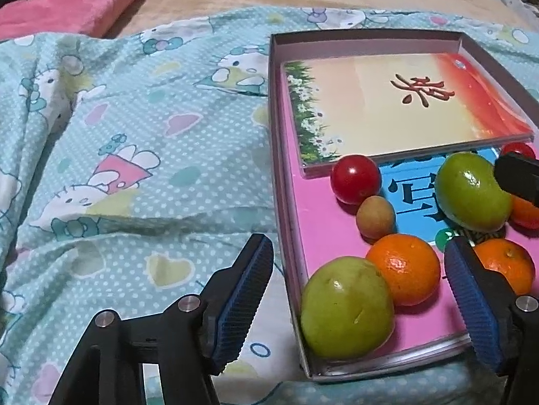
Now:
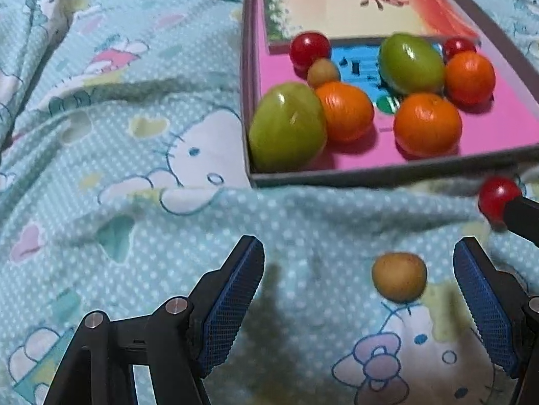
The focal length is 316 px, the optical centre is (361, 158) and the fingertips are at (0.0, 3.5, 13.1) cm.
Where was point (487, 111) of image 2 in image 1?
out of view
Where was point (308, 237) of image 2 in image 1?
out of view
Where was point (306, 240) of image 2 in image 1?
out of view
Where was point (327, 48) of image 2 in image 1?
[377, 177]
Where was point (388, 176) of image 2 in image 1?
[462, 354]
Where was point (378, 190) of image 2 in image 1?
[450, 367]
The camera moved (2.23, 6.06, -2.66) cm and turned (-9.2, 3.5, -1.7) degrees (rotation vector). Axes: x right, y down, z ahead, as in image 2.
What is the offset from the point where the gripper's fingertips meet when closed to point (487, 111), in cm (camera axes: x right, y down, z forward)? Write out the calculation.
Same point in image 1: out of view, so can't triangulate
Estimated depth ≈ 23.4 cm
Right of the camera ≈ 10.0 cm
Down from the camera ≈ -3.7 cm
From the fingertips = (right, down, depth) - fingertips = (10.0, -3.7, 23.4) - (0.0, 3.5, 13.1) = (10.0, -7.2, 10.3) cm
Between the fingers? no
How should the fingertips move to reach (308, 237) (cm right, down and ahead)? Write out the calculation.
Same point in image 1: out of view, so can't triangulate
Estimated depth ≈ 14.5 cm
Right of the camera = (x - centre x) · depth / focal length = (308 - 361) · 14.5 / 316 = -2.4 cm
Down from the camera = (y - centre y) · depth / focal length = (237 - 158) · 14.5 / 316 = 3.6 cm
From the fingertips = (right, down, depth) - fingertips = (-2.4, 3.6, 14.5) - (0.0, 3.5, 13.1) = (-2.4, 0.1, 1.4) cm
Between the fingers? maybe
